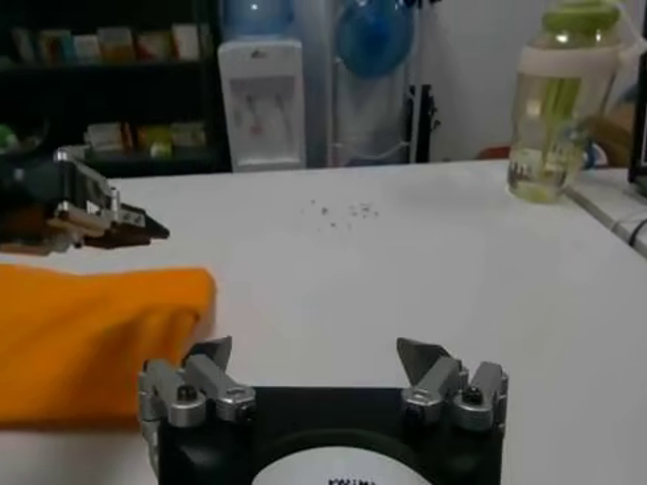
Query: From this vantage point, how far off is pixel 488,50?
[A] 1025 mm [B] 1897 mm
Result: [B]
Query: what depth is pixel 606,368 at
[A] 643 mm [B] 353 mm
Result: [B]
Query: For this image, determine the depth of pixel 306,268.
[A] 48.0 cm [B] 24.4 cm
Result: [A]
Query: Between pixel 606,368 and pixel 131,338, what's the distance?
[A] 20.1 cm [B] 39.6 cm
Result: [B]
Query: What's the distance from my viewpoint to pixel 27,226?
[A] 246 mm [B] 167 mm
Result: [A]
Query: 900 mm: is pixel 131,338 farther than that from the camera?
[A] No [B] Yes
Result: [A]
